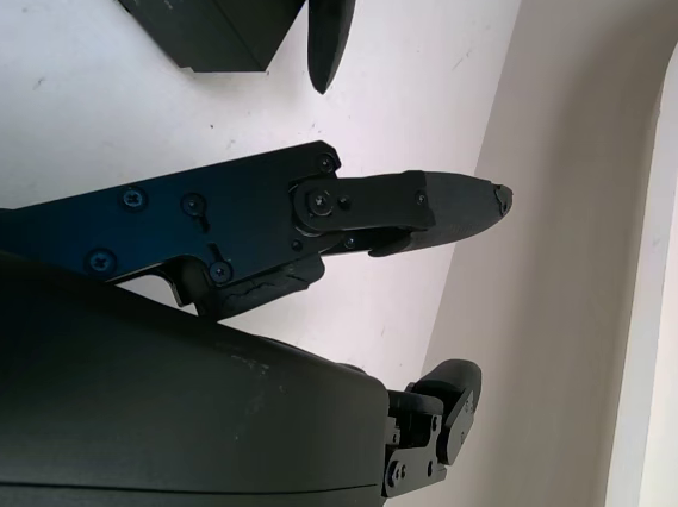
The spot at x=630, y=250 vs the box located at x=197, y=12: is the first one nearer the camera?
no
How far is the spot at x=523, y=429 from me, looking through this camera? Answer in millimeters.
693
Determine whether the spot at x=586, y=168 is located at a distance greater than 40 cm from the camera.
yes
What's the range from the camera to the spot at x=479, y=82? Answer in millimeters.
638
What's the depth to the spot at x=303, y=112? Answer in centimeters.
29.7
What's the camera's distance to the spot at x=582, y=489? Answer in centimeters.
63.1
